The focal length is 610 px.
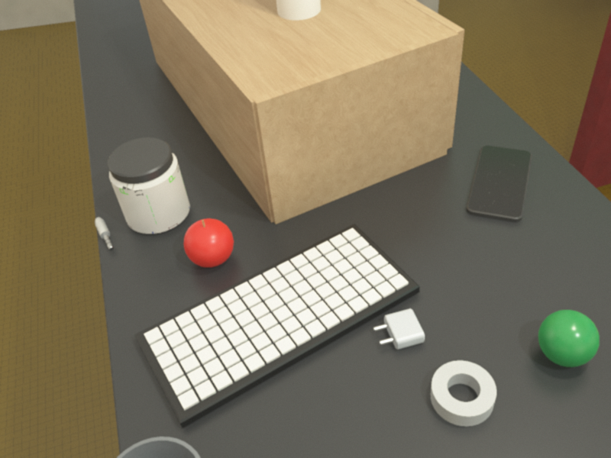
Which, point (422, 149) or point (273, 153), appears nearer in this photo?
point (273, 153)

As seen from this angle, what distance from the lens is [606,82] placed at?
185.3 cm

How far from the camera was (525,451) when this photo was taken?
0.567m

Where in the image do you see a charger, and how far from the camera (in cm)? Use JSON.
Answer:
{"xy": [402, 329], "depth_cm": 65.6}

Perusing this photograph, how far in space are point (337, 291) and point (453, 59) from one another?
1.100ft

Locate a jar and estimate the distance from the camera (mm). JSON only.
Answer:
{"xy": [148, 185], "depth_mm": 760}

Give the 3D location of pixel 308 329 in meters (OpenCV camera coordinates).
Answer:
(0.003, 0.109, 0.666)

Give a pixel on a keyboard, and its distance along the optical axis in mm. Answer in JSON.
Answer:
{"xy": [271, 321], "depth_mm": 677}

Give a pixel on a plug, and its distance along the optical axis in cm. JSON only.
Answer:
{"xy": [104, 232], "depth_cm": 81.3}

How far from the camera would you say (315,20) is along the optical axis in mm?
821

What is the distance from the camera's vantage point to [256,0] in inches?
34.69

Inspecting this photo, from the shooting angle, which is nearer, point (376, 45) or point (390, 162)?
point (376, 45)

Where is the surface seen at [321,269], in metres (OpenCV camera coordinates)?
(0.019, 0.049, 0.728)

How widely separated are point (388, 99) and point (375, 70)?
51mm

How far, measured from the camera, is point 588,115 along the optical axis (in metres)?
1.974

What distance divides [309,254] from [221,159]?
260 mm

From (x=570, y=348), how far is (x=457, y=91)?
1.279 ft

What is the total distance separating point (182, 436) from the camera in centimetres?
60.6

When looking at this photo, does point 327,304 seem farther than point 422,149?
No

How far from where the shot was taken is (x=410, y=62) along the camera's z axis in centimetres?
75.3

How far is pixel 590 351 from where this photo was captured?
1.946ft
